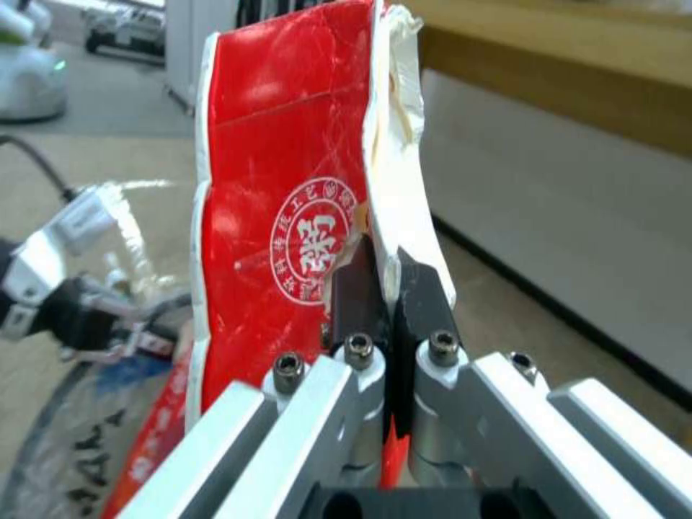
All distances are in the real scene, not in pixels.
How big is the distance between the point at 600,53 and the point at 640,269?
603 millimetres

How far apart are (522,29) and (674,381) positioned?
970 millimetres

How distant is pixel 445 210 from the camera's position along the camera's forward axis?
1781 mm

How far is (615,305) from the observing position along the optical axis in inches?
48.92

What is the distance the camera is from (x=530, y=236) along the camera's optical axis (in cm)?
146.3

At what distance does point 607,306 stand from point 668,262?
0.204 metres

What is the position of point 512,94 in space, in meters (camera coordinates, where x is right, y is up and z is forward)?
(0.696, 0.522, 1.480)

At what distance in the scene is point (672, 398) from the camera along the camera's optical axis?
1.107 m

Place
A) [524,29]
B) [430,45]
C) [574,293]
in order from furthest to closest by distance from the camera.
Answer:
[430,45] → [574,293] → [524,29]

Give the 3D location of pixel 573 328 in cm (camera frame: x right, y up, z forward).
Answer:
(84.3, -19.4, 130.3)

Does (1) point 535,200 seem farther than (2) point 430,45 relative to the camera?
No

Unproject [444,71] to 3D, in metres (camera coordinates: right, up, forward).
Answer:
(0.477, 0.694, 1.727)

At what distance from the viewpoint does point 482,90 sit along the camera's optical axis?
1607 millimetres

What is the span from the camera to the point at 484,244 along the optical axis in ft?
5.321

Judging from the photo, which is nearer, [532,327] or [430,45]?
[532,327]

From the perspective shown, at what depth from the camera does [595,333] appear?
1.276m

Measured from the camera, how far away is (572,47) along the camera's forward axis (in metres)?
0.975

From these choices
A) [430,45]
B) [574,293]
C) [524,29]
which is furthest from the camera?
[430,45]

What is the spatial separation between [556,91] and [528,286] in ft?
1.912

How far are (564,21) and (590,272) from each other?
0.690 m

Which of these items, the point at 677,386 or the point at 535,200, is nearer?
the point at 677,386

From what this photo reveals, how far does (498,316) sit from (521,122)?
0.658 metres

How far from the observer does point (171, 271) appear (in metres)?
1.058
